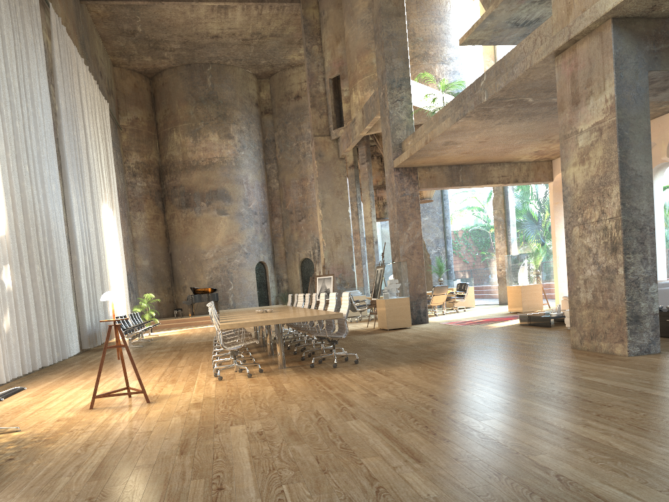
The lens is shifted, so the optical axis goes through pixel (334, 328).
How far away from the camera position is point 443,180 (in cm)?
1422

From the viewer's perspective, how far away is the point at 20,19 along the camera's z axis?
11.6 metres

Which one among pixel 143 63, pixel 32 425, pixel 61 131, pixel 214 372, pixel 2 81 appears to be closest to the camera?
pixel 32 425

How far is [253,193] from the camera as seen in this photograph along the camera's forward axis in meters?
27.1

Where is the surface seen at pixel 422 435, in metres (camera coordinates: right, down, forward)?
(0.63, 0.77, 4.11)

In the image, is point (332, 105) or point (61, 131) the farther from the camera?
point (332, 105)

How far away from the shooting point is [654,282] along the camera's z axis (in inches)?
266

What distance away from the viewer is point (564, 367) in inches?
251

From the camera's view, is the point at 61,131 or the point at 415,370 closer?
the point at 415,370

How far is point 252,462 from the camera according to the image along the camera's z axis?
3821mm

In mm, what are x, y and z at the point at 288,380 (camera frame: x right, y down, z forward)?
(-574, 648, 7151)

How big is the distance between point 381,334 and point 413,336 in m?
1.07

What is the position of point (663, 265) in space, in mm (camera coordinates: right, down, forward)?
(19749, -3779, 34470)

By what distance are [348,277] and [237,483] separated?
58.5ft

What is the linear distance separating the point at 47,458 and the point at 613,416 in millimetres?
4239

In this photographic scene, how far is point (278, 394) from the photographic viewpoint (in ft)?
20.5

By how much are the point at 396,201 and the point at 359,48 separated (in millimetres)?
6617

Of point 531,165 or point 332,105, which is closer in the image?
point 531,165

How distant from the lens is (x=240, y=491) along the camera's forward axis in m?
3.27

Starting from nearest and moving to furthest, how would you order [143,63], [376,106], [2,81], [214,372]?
[214,372], [2,81], [376,106], [143,63]

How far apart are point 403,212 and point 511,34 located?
4.40 m

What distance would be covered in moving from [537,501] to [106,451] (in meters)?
3.20

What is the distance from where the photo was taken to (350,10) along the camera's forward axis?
17.8 meters
